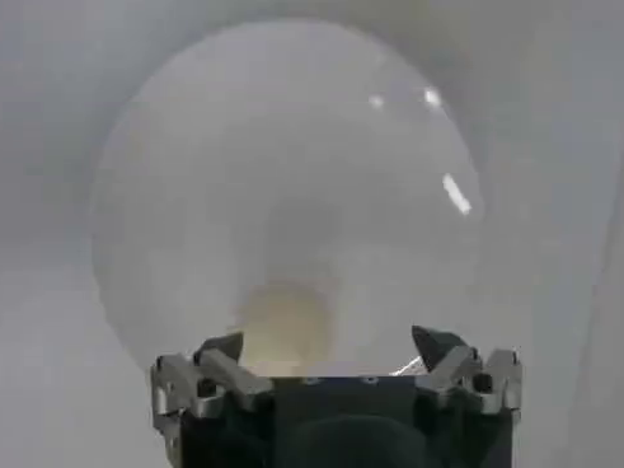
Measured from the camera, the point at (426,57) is 36.1cm away.
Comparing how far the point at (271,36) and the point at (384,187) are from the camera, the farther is the point at (384,187).
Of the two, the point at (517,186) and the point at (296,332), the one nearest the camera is the point at (296,332).
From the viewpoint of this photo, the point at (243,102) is 31.2cm away.
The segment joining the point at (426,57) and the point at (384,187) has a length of 11.7cm.
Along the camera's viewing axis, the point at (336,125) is 33.7cm out.
